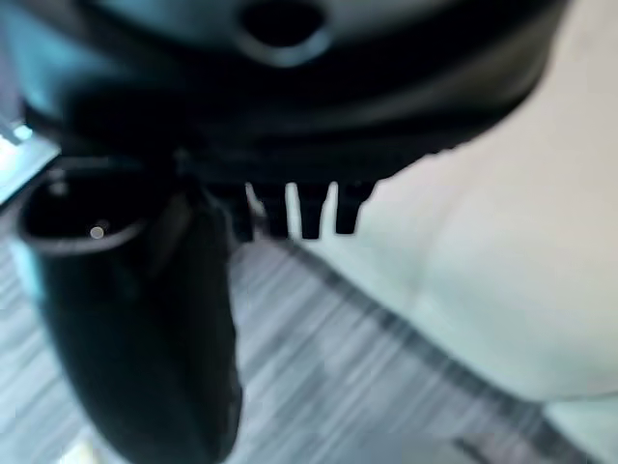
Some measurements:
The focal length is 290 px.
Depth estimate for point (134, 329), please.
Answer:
Around 6.5 cm
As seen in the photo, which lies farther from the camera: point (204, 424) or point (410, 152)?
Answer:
Point (204, 424)
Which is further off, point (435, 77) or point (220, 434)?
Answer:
Point (220, 434)
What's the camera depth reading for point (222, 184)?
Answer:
Around 8.2 cm
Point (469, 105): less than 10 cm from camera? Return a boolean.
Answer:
True
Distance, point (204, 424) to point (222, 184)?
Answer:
Around 7.4 cm
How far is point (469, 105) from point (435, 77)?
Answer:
Around 1.4 cm
